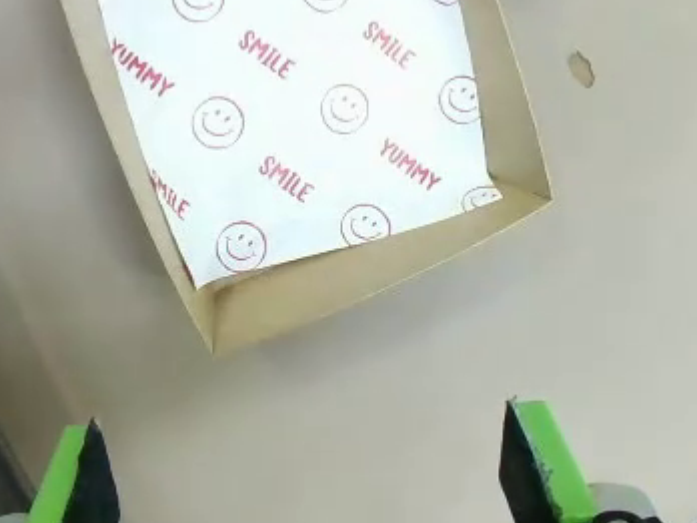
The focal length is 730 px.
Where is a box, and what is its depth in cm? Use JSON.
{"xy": [241, 313], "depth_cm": 24.0}
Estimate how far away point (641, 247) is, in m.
0.30
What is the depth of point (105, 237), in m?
0.24
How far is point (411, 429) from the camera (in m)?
0.28
